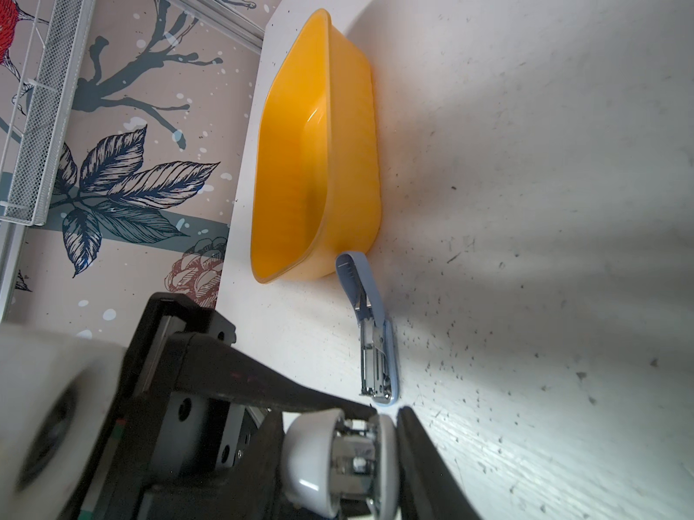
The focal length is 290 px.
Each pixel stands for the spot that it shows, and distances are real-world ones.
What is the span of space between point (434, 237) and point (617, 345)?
0.110 metres

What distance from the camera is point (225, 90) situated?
2.370ft

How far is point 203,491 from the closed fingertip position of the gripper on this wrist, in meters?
0.052

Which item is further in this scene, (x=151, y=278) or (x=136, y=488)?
(x=151, y=278)

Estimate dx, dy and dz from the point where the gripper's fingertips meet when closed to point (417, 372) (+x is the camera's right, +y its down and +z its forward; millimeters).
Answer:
(52, 24, 111)

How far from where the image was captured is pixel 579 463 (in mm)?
133

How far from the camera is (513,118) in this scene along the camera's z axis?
17.8 cm

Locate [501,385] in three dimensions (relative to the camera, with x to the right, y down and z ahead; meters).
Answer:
(0.084, 0.063, 0.163)

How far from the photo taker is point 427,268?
212 millimetres

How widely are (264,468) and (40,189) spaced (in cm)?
70.5

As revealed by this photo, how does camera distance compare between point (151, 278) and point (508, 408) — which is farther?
point (151, 278)

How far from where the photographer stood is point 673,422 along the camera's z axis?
0.113 metres

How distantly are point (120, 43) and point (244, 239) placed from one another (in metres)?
0.486

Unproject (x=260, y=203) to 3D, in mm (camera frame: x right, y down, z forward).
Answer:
(-104, -64, 346)

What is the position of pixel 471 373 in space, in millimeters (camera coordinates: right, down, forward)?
(73, 63, 177)

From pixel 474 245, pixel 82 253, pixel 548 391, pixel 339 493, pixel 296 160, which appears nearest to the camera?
pixel 339 493

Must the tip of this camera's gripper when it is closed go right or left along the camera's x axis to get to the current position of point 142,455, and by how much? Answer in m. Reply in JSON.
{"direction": "left", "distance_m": 0.067}

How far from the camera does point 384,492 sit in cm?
8.0

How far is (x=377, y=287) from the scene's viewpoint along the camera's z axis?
25.0cm

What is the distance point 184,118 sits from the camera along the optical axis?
0.677 metres

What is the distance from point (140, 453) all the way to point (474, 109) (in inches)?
9.66

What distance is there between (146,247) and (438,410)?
0.700m

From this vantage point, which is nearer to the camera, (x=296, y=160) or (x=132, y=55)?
(x=296, y=160)

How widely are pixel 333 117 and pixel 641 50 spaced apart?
17.2 cm

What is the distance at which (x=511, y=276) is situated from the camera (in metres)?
0.166

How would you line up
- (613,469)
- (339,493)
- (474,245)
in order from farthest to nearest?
(474,245) → (613,469) → (339,493)

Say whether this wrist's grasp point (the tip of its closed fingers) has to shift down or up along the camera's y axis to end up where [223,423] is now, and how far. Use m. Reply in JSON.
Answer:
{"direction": "down", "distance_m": 0.022}
